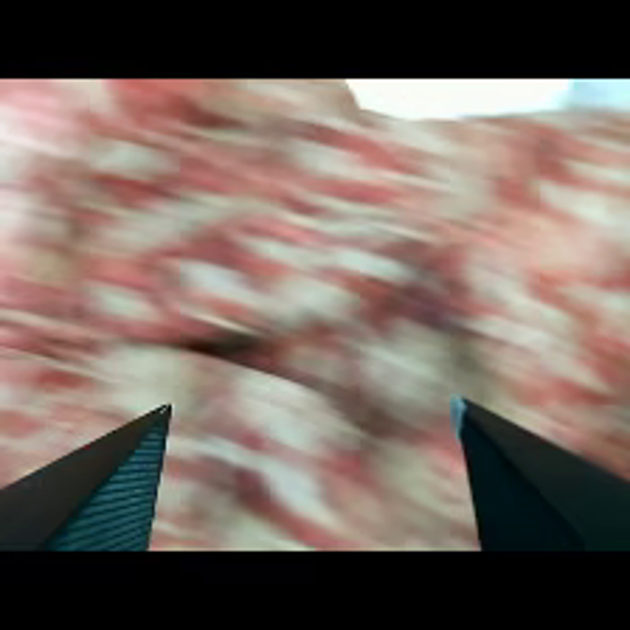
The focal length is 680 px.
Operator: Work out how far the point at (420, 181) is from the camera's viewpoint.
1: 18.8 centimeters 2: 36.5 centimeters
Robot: 2
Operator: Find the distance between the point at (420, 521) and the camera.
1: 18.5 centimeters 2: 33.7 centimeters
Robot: 2
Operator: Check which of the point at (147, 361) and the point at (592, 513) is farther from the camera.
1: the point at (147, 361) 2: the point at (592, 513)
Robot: 1
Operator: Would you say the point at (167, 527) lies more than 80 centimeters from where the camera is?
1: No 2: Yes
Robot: 1
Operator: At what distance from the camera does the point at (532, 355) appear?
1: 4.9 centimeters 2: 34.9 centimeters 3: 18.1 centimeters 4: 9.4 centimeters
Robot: 2
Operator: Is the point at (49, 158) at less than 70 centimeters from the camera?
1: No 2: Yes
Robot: 2
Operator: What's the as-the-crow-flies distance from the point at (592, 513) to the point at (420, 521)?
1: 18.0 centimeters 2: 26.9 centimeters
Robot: 2
